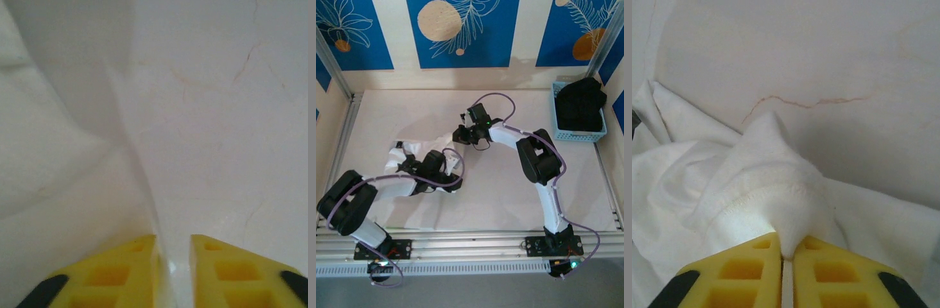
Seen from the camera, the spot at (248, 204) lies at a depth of 14 centimetres.
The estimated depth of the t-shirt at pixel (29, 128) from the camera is 11 centimetres.
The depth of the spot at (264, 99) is 16 centimetres.
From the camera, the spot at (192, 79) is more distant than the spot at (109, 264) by 7 centimetres.
